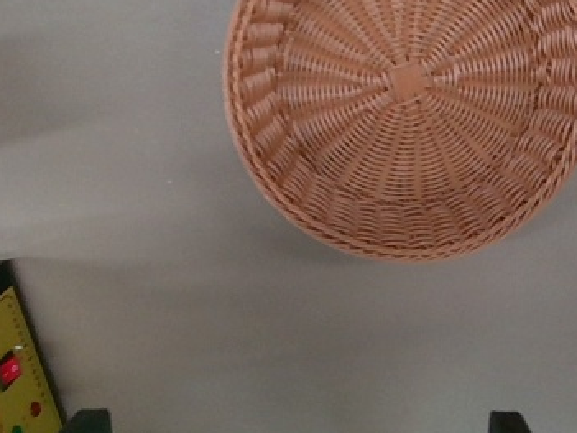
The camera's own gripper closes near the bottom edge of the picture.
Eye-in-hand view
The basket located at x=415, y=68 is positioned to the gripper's right.
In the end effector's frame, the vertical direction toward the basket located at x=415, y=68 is up.
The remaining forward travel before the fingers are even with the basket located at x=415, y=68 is 39.3 centimetres.
